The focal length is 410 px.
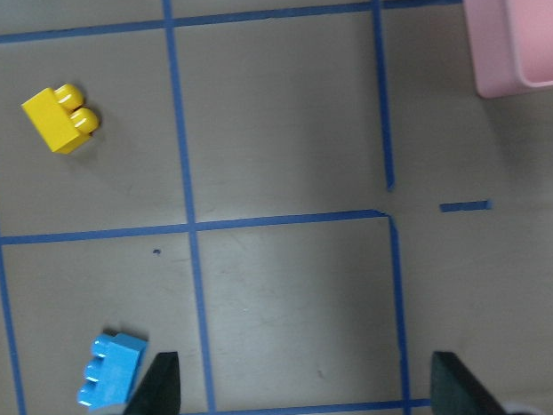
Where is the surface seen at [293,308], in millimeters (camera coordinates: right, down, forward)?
(21, 124, 502)

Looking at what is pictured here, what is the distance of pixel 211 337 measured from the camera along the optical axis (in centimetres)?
50.7

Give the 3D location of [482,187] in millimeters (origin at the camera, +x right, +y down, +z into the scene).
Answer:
(244, -24, 489)

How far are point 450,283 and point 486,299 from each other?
4.9cm

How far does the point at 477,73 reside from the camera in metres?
0.478

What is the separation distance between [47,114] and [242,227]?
0.824 feet

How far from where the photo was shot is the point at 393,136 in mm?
486

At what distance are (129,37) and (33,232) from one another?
26.1 cm

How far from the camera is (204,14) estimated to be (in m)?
0.479

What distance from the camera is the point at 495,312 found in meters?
0.499

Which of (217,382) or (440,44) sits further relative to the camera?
(217,382)

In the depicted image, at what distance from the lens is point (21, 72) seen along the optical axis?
19.14 inches

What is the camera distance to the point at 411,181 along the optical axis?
0.489 m

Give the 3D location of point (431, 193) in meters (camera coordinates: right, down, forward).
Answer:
(0.184, -0.017, 0.490)

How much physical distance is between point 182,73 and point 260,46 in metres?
0.096

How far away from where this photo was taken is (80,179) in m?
0.495

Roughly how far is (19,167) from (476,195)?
547 millimetres

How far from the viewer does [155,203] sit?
1.625 ft

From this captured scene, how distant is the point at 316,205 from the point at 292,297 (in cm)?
11.5
